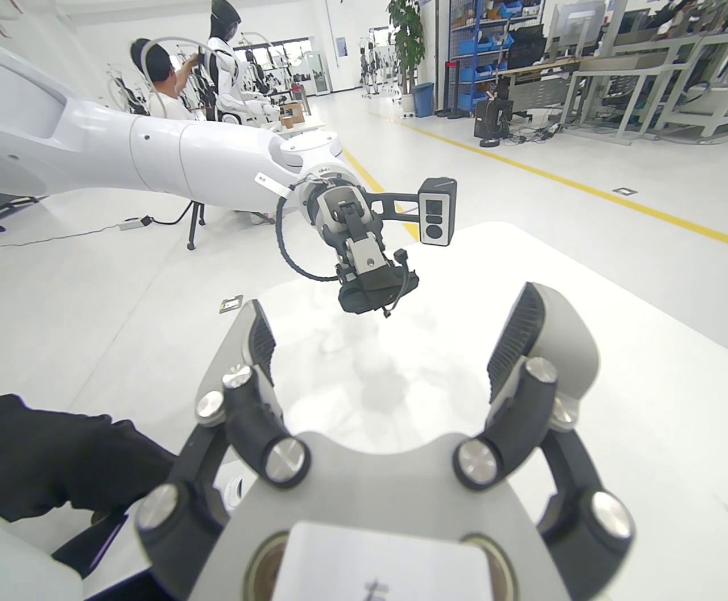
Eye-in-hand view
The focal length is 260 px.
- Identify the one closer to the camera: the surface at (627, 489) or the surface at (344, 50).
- The surface at (627, 489).
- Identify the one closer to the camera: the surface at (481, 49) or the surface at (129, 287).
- The surface at (129, 287).
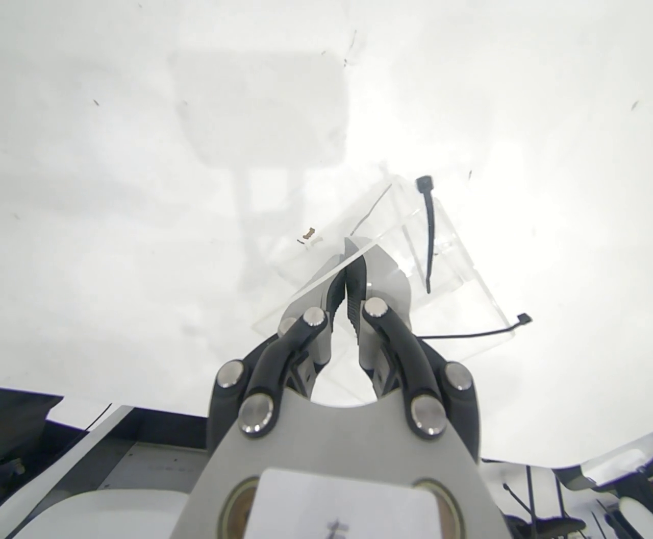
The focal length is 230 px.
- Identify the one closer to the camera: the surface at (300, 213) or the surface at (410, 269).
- The surface at (300, 213).
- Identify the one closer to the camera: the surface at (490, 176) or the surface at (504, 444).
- The surface at (490, 176).
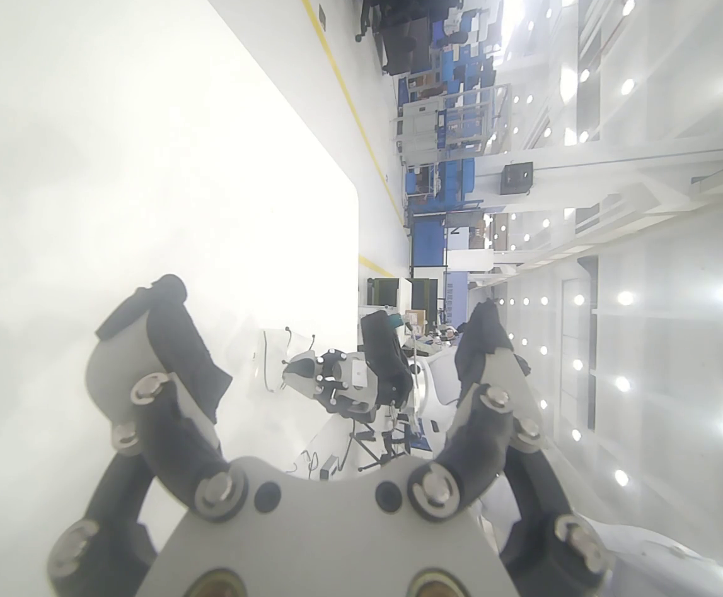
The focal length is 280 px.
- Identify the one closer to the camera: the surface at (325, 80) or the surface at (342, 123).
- The surface at (325, 80).
